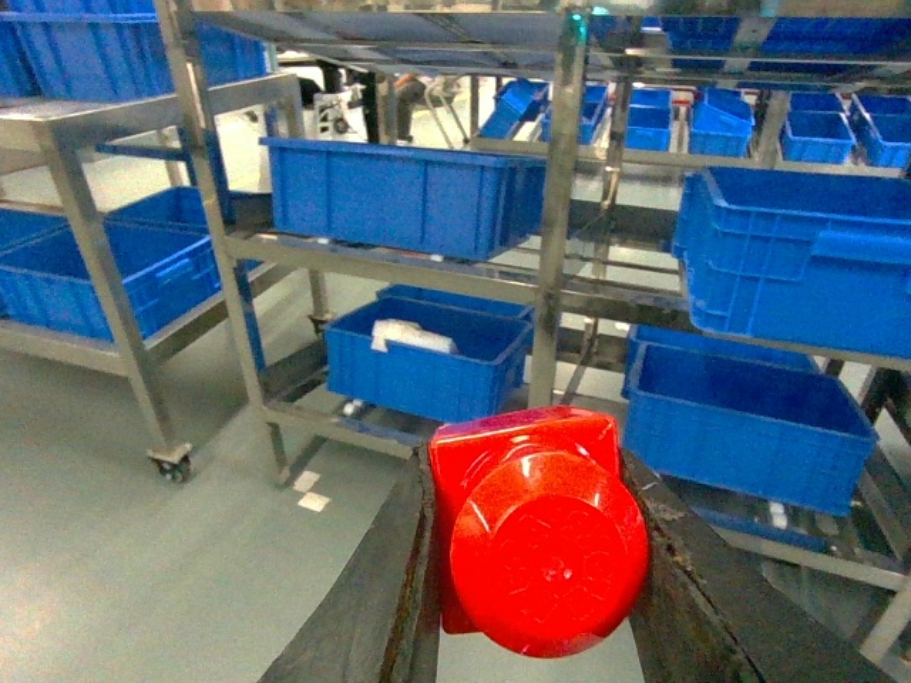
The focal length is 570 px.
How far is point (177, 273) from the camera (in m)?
1.402
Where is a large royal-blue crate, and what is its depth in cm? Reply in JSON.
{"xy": [466, 384], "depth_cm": 122.8}
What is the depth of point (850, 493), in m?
1.037
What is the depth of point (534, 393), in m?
1.026
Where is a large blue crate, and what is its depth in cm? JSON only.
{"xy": [460, 205], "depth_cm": 97.5}
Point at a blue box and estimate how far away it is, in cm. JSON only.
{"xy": [799, 256], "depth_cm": 66.4}
